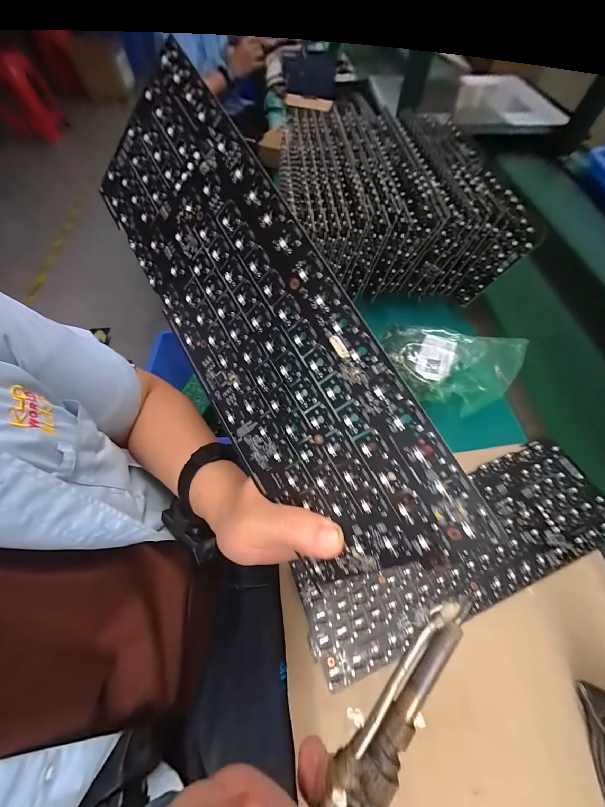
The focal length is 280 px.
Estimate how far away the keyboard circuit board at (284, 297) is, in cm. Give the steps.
Edges: (144, 88), (458, 563)
True size ≈ 37.8 cm
Size in the image = √((458 - 144)² + (563 - 88)²) = 569 px
Depth = focal length · true size / size in the image = 280 · 37.8 / 569 = 18.6 cm
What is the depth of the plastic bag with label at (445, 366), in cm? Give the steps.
Edges: (381, 343), (524, 360)
True size ≈ 18.9 cm
Size in the image = √((524 - 381)² + (360 - 343)²) = 144 px
Depth = focal length · true size / size in the image = 280 · 18.9 / 144 = 36.8 cm
